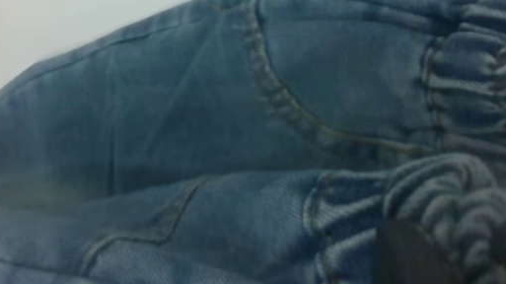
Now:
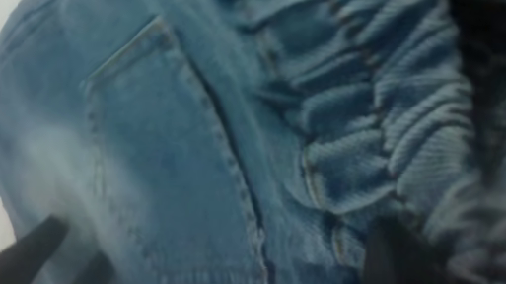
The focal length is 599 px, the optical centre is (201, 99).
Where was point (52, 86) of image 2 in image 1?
[33, 145]
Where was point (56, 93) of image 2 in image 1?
[35, 152]
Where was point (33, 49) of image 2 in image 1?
[22, 111]
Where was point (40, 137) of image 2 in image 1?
[2, 195]
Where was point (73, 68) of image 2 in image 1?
[60, 130]
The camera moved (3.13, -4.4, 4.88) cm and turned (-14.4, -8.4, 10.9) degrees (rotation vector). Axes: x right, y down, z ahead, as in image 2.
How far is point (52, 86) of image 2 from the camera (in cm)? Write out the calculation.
Same point in image 1: (33, 145)
Lens distortion: small
Without the rotation = (33, 145) rotated by (14.4, 8.4, -10.9) degrees = (121, 17)
Parallax in x = 121 - 52 = 69 px
Pixels from centre = 121 - 201 = -80 px
Depth = (focal length · move right - pixels from centre · move ahead) / parallax = (599 · 3.13 - (-80) · 4.88) / 69 = (1874.87 - (-390.4)) / 69 = 2265.27 / 69 = 32.8 cm
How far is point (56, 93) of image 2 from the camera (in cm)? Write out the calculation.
Same point in image 1: (35, 152)
Lens distortion: small
Without the rotation = (35, 152) rotated by (14.4, 8.4, -10.9) degrees = (124, 23)
Parallax in y = 23 - 93 = -70 px
Pixels from centre = 23 - 99 = -76 px
Depth = (focal length · move down - pixels from centre · move ahead) / parallax = (599 · (-4.4) - (-76) · 4.88) / (-70) = (-2635.6 - (-370.88)) / (-70) = -2264.72 / (-70) = 32.4 cm
